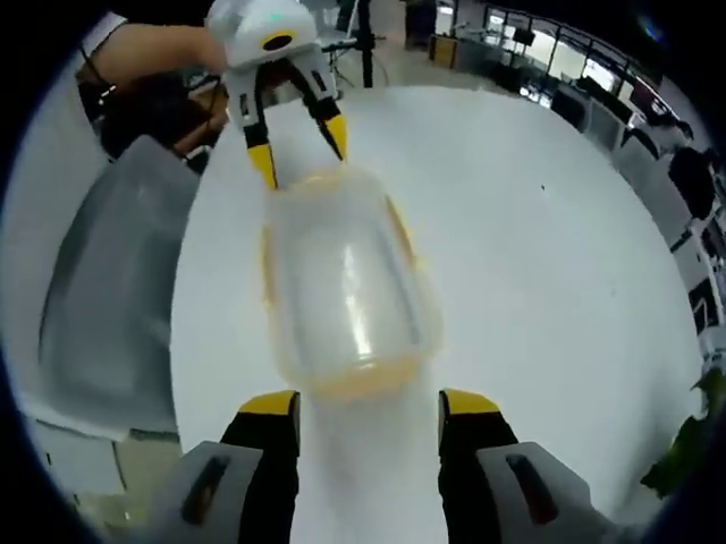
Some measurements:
> Pick the nearer of the spot at pixel x=483, y=171 and the spot at pixel x=227, y=297. Reply in plain English.
Should be the spot at pixel x=227, y=297.
> How distant is the spot at pixel x=483, y=171 from the spot at pixel x=208, y=325? Reply in plain English.
Just about 437 millimeters.
> Find the distance between the spot at pixel x=380, y=399 and the camera. Reply in plain English.
Roughly 187 millimeters from the viewpoint.
